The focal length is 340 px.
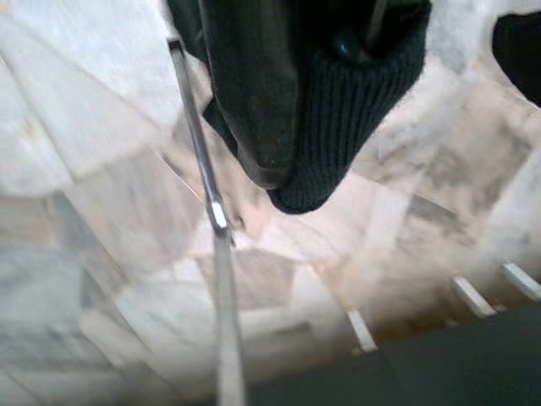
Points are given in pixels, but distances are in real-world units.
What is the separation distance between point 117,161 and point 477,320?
3.403 ft

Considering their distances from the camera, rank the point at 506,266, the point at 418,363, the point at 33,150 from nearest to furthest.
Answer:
the point at 33,150 < the point at 418,363 < the point at 506,266

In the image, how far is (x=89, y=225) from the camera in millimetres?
790

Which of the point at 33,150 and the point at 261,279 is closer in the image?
the point at 33,150

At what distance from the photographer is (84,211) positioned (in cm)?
77.0

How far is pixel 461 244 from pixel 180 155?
35.40 inches

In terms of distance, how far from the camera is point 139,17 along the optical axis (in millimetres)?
583

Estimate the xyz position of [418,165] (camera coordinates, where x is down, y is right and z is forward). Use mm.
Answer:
(-106, 382, 869)

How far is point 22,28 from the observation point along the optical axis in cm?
56.4

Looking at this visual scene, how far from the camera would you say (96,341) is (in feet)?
3.17

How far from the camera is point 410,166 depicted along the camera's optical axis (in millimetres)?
865

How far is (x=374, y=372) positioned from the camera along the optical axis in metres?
0.87

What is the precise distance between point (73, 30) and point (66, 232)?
17.71 inches

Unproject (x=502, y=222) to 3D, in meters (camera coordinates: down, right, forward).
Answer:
(0.050, 0.727, 1.042)

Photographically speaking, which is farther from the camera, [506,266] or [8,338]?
[506,266]

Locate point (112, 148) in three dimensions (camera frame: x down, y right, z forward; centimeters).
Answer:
(-12.0, -33.1, 69.4)

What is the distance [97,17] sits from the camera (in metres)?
0.57

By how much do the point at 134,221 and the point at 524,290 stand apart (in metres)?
1.24

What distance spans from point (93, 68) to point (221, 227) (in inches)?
16.65

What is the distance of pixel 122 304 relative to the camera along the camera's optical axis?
918mm

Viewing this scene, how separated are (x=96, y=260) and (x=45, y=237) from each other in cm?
12.7

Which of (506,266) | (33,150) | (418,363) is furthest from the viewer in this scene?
(506,266)
